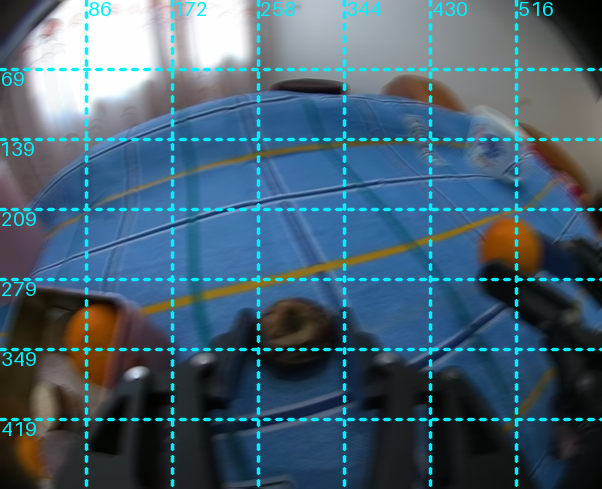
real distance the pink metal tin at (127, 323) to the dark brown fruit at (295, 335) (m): 0.076
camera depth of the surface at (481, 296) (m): 0.126
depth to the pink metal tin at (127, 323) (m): 0.078
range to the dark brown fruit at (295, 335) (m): 0.098
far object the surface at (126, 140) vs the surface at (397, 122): surface at (397, 122)
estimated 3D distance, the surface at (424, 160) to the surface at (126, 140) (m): 0.393
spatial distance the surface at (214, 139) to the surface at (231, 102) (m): 0.060
